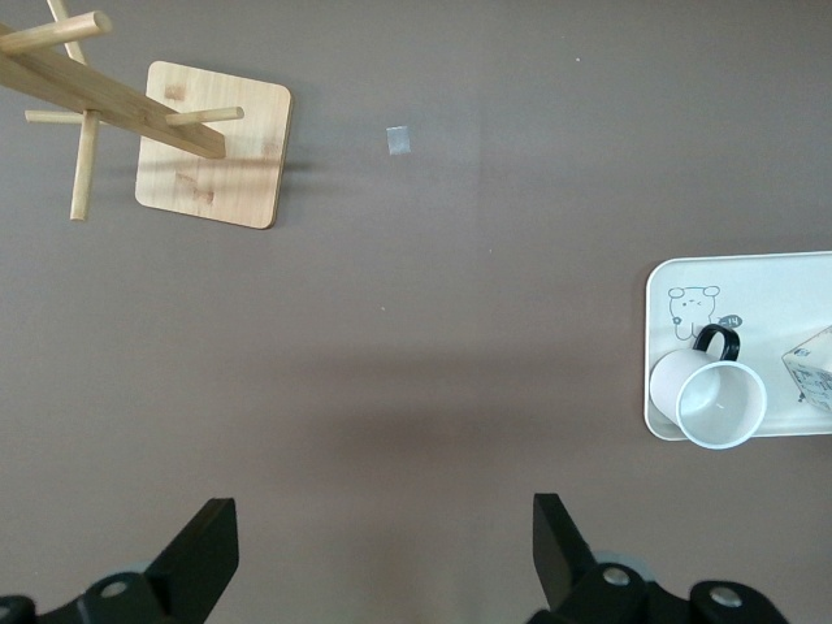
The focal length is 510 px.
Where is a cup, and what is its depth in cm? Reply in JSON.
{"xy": [711, 395], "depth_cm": 59.4}
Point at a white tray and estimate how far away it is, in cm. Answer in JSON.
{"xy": [772, 298], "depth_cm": 58.8}
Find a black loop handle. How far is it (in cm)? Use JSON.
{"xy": [732, 338], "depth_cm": 52.7}
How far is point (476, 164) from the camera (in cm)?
57.1
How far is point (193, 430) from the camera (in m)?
0.624
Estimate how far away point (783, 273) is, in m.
0.583
